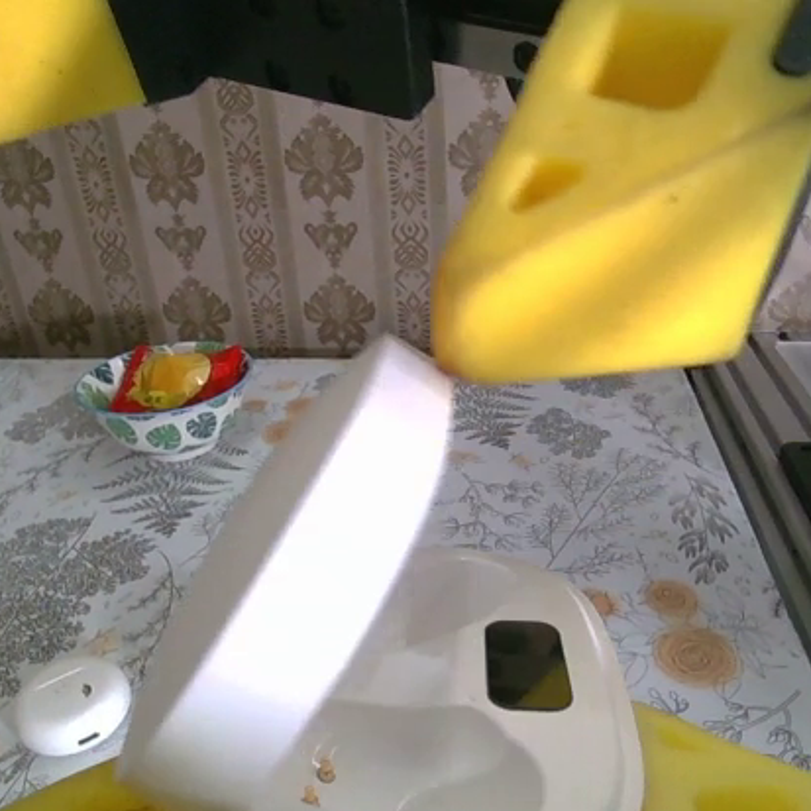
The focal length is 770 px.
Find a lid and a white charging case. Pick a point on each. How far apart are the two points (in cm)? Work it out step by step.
Lid: at (293, 580), depth ≈ 5.6 cm
White charging case: at (346, 707), depth ≈ 6.9 cm
Offset across the image ≈ 1.3 cm
Depth offset = 6.9 - 5.6 = 1.3 cm
Straight-line distance = √(offset across the image² + depth offset²) = √(1.3² + 1.3²) = 1.8 cm
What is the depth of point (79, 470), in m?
0.536
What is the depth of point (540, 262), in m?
0.066
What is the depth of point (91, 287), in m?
0.737
